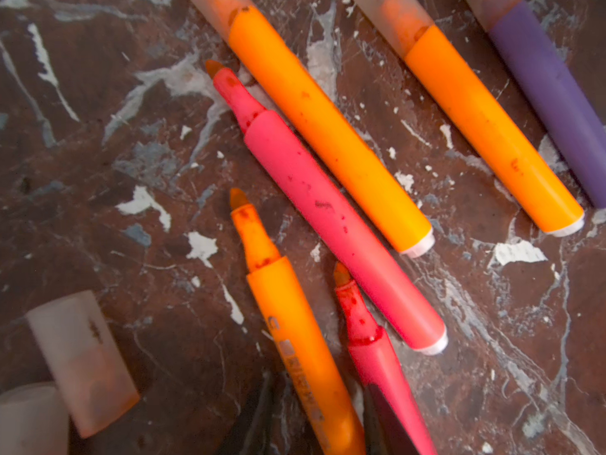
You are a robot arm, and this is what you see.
Operator: In photo terms, if a rope tied to the pen cap seen at 69,328 is pulled rightwards, does the pen cap seen at 69,328 move toward the centre or away from the centre?
Robot: toward the centre
Operator: After an up-down flip of the picture, where would the slim orange marker pen seen at 262,51 sit relative to the pen cap seen at 69,328: right or left?
Robot: right
Operator: Taking horizontal pixel position as a number rising toward the right, does the purple pen seen at 504,14 score lower than the slim orange marker pen seen at 262,51?
Robot: no
Operator: If the camera faces along -z, as in OpenGL, which would have the smaller z coordinate, the purple pen seen at 504,14 or the pen cap seen at 69,328?
Robot: the purple pen
